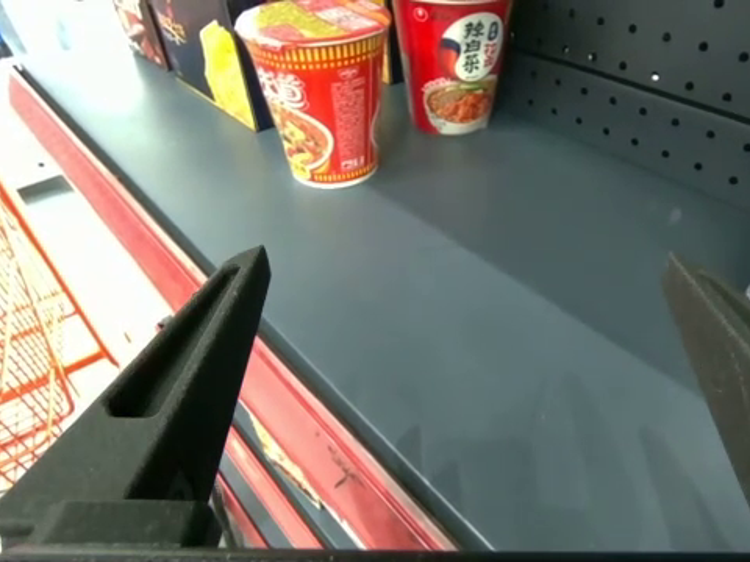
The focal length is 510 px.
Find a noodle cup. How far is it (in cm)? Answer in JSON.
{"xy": [453, 30], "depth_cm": 35.6}
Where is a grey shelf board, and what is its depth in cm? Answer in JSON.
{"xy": [467, 314], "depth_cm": 26.8}
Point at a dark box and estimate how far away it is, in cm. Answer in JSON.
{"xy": [207, 53], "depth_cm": 41.8}
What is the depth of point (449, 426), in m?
0.223
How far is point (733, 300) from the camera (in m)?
0.101
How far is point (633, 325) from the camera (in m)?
0.261
